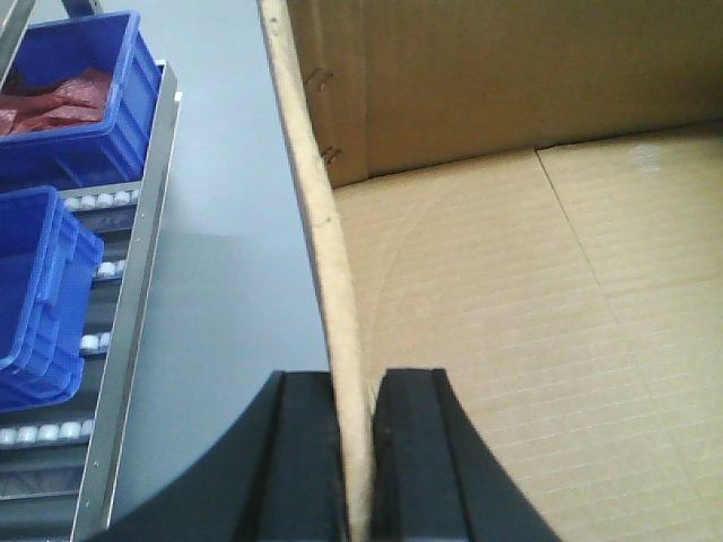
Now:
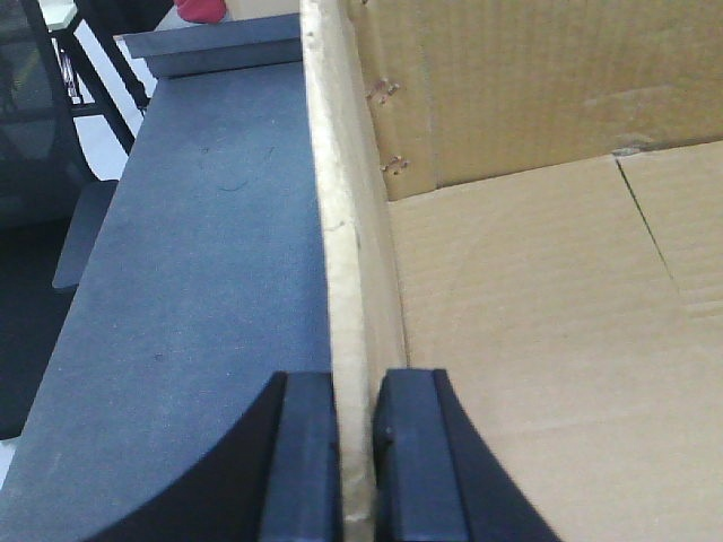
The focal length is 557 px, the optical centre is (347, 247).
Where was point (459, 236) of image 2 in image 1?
[394, 225]
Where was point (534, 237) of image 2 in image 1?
[466, 226]
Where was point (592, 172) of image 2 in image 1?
[516, 162]
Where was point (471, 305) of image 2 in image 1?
[409, 293]
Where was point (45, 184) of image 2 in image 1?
out of view
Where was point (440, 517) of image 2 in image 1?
on the gripper
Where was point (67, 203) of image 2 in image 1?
out of view
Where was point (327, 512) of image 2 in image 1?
on the gripper
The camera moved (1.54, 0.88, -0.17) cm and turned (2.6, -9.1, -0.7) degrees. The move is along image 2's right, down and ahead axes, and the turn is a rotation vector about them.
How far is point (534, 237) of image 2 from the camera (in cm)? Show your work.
Same point in image 1: (466, 226)
Lens distortion: small
With the camera's turn undone = (466, 226) rotated by (-2.6, 9.1, 0.7) degrees = (563, 253)
Disparity in x = 563 - 534 = 29 px
Pixels from centre = 563 - 347 = 216 px
Depth = (focal length * move right - pixels from centre * move ahead) / disparity = (557 * 1.54 - 216 * (-0.17)) / 29 = (857.78 - (-36.72)) / 29 = 894.5 / 29 = 30.8 cm
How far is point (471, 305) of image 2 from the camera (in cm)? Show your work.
Same point in image 1: (409, 293)
Lens distortion: small
With the camera's turn undone = (409, 293) rotated by (-2.6, 9.1, 0.7) degrees = (501, 322)
Disparity in x = 501 - 471 = 30 px
Pixels from centre = 501 - 347 = 154 px
Depth = (focal length * move right - pixels from centre * move ahead) / disparity = (557 * 1.54 - 154 * (-0.17)) / 30 = (857.78 - (-26.18)) / 30 = 883.96 / 30 = 29.5 cm
